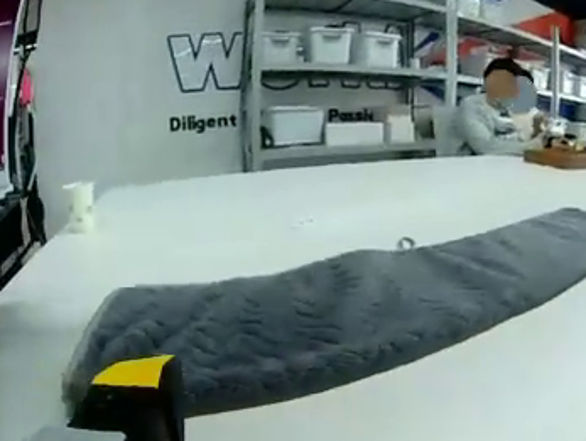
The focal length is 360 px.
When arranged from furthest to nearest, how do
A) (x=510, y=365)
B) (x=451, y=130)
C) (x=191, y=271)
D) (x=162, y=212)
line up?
(x=451, y=130), (x=162, y=212), (x=191, y=271), (x=510, y=365)

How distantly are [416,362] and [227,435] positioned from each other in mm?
140

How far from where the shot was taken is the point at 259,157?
7.157 ft

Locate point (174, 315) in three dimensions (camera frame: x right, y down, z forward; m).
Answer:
(-0.109, 0.083, 0.303)

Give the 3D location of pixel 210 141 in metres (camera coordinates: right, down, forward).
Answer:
(-0.645, -0.582, 2.630)

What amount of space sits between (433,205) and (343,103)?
7.947 ft

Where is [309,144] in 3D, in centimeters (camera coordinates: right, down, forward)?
(10.8, -52.5, 245.7)

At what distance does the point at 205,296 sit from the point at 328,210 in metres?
0.36

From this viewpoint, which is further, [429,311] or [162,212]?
[162,212]

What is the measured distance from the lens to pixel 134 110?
238.4 cm

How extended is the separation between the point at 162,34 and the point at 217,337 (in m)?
2.66

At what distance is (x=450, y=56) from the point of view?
2327 mm

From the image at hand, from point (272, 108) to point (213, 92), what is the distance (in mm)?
545

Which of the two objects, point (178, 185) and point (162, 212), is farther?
point (178, 185)

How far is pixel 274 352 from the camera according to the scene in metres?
0.25

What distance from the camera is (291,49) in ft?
7.23

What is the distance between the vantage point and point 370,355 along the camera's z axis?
0.23m

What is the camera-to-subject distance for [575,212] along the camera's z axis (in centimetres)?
49.2

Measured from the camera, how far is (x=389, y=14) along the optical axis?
2562mm

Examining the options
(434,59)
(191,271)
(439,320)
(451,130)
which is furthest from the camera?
(434,59)

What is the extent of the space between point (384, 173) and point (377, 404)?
866 mm

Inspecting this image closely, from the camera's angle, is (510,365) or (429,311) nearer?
(510,365)

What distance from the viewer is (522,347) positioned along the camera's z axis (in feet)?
0.72
